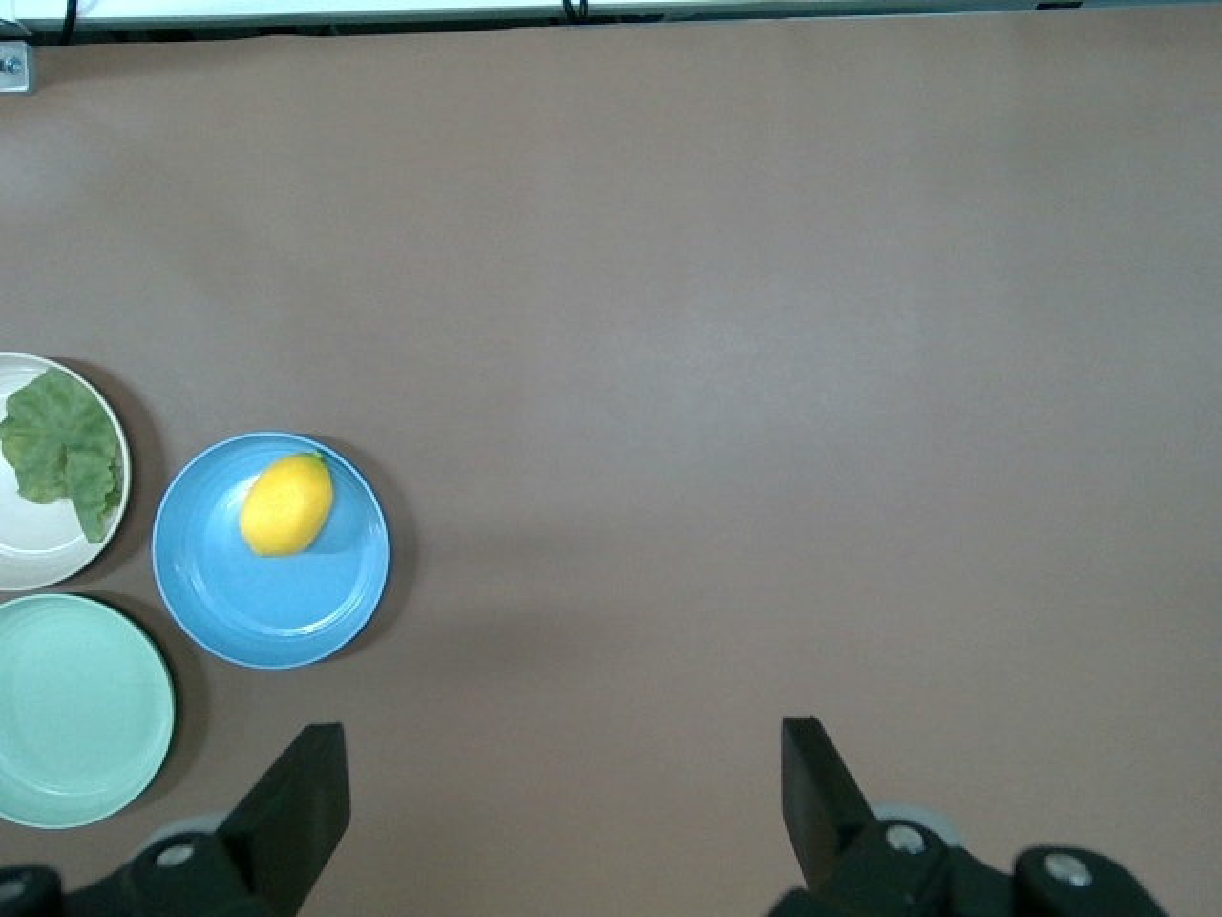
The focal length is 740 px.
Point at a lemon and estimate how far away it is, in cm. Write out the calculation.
Location: (287, 505)
Edge pixels: (255, 551), (321, 458)
Size in pixels = √((321 - 255)² + (551 - 458)²) = 114 px
True size ≈ 8.9 cm
Depth = focal length · true size / size in pixels = 740 · 8.9 / 114 = 57.8 cm
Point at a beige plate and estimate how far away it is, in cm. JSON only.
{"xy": [23, 558], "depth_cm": 62.2}
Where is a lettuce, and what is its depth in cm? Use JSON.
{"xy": [60, 449], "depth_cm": 62.1}
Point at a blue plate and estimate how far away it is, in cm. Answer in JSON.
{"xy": [287, 602], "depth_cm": 62.7}
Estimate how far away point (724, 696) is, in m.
0.632
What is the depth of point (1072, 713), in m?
0.628
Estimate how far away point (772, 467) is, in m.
0.628
